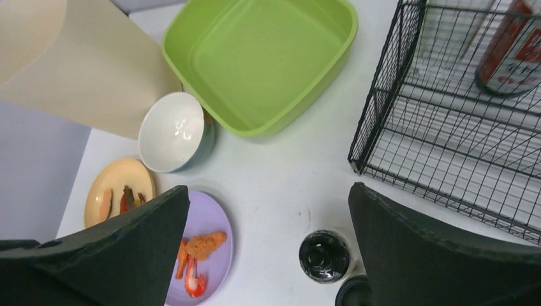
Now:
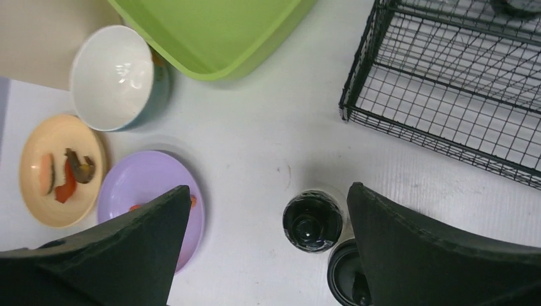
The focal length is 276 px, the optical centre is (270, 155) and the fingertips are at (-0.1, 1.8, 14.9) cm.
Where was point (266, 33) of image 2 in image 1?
[294, 102]
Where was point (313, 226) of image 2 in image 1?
[323, 256]
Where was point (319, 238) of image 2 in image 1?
[328, 266]
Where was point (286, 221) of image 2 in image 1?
[301, 253]
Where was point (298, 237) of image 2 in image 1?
[310, 265]
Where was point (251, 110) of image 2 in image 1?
[279, 162]
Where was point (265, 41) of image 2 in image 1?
[292, 108]
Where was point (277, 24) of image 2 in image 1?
[303, 96]
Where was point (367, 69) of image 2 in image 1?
[375, 131]
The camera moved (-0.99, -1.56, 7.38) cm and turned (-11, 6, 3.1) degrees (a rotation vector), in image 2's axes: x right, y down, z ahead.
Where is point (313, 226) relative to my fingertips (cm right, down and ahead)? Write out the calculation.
Match in image 1: (323, 256)
Lens distortion: small
Without the rotation = (323, 256) rotated by (11, -6, -3.1) degrees = (295, 196)
Shift in y = 196 - 226 = -30 px
Pixels from centre = 196 - 155 = 41 px
Depth = (focal length · move down - pixels from centre · move ahead) / shift = (276 · (-1.56) - 41 · 7.38) / (-30) = (-430.56 - 302.58) / (-30) = -733.14 / (-30) = 24.4 cm
Right of the camera = (x - centre x) · depth / focal length = (313 - 270) · 24.4 / 276 = 3.8 cm
Down from the camera = (y - centre y) · depth / focal length = (226 - 155) · 24.4 / 276 = 6.3 cm
From the fingertips = (right, down, depth) - fingertips = (3.8, 6.3, 24.4) - (-0.1, 1.8, 14.9) = (3.9, 4.5, 9.5) cm
Between the fingers? no
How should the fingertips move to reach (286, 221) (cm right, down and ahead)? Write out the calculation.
Match in image 1: (301, 253)
Lens distortion: small
Without the rotation = (301, 253) rotated by (11, -6, -3.1) degrees = (275, 195)
Shift in y = 195 - 221 = -26 px
Pixels from centre = 195 - 155 = 40 px
Depth = (focal length · move down - pixels from centre · move ahead) / shift = (276 · (-1.56) - 40 · 7.38) / (-26) = (-430.56 - 295.2) / (-26) = -725.76 / (-26) = 27.9 cm
Right of the camera = (x - centre x) · depth / focal length = (286 - 270) · 27.9 / 276 = 1.6 cm
Down from the camera = (y - centre y) · depth / focal length = (221 - 155) · 27.9 / 276 = 6.7 cm
From the fingertips = (right, down, depth) - fingertips = (1.6, 6.7, 27.9) - (-0.1, 1.8, 14.9) = (1.7, 4.9, 13.0) cm
Between the fingers? no
